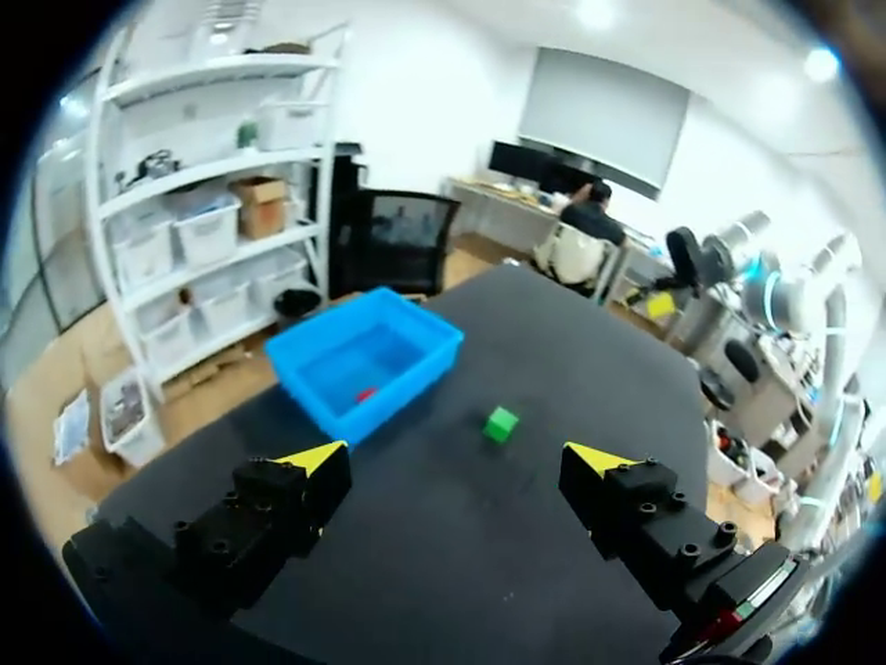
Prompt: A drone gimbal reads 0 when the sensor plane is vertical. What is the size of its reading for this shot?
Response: 36°

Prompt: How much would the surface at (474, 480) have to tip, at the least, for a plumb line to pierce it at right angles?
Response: 0°

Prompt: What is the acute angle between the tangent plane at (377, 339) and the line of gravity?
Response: 87°

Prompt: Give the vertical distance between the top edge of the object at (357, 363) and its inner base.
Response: 0.068 m

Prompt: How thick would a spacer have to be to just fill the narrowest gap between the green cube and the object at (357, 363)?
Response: 0.090 m

